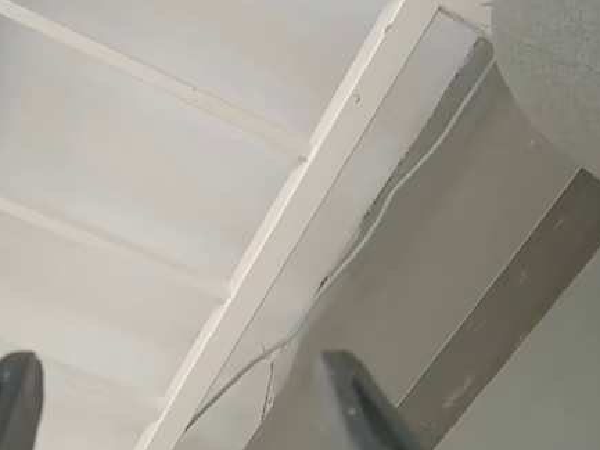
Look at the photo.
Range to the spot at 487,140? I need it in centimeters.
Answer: 83.9 centimeters.
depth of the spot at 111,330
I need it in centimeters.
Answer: 105.0 centimeters.
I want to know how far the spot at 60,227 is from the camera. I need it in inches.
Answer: 29.4 inches.
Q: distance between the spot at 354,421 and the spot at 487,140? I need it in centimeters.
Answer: 78.1 centimeters.
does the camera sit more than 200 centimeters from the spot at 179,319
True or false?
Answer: False.
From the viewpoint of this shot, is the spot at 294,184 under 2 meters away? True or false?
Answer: True.
